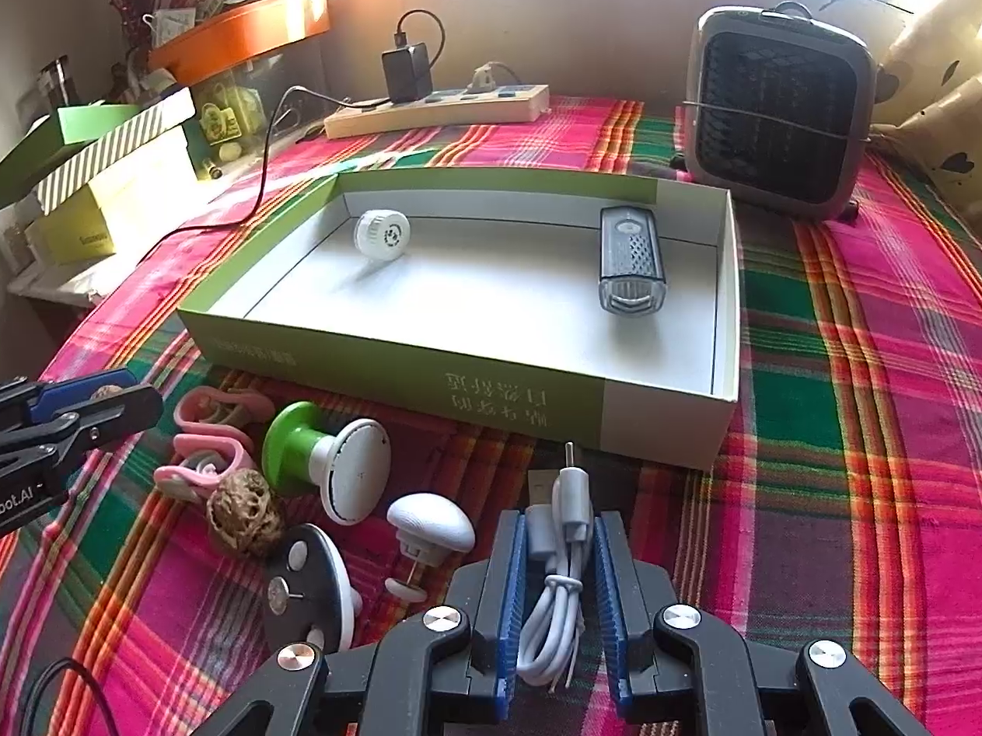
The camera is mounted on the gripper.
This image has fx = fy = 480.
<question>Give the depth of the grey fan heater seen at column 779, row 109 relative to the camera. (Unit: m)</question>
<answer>approx. 0.219 meters</answer>
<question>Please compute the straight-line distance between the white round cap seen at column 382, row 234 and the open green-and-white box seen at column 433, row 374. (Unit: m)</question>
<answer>approx. 0.121 meters</answer>
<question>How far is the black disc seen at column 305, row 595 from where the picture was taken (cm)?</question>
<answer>approx. 11.0 centimeters</answer>
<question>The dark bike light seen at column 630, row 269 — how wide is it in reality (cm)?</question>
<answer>approx. 2.6 centimeters</answer>
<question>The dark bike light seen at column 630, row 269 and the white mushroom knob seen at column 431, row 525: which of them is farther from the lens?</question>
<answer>the dark bike light</answer>
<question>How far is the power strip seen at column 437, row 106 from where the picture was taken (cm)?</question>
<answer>approx. 41.0 centimeters</answer>
